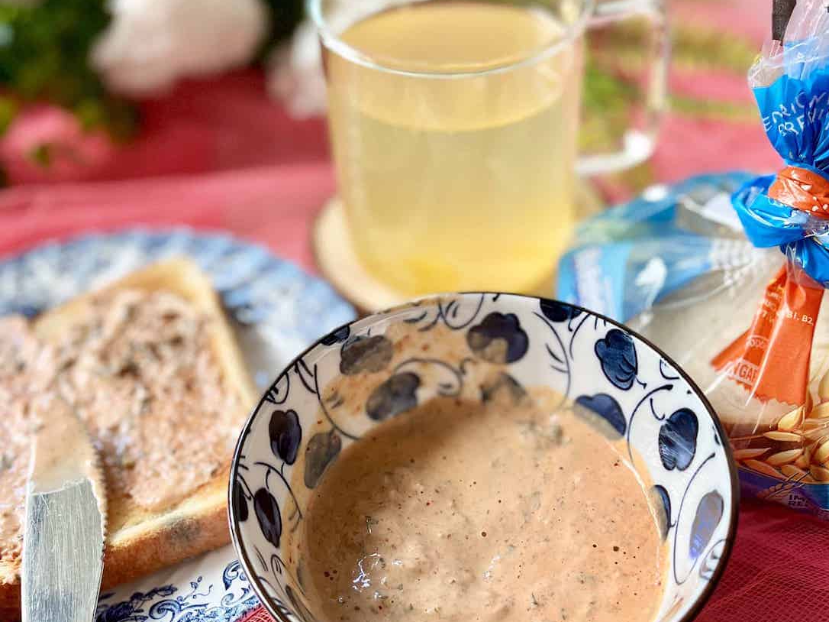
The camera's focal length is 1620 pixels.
The wooden coaster seen at (x=375, y=289) and the ceramic bowl seen at (x=453, y=367) are 85 millimeters apart.
The difference in camera distance, the wooden coaster seen at (x=375, y=289) minus the point at (x=812, y=144), is 126 millimeters.
The distance between the lens and the point at (x=430, y=8) is 485 millimeters.
Looking through the camera, the glass mug seen at (x=467, y=109) is about 441 millimeters away.
The distance from the glass mug seen at (x=467, y=109) to the point at (x=812, y=144) is 106 millimeters.
Between the point at (x=486, y=7) and the point at (x=71, y=605), the one more in the foreground is the point at (x=71, y=605).
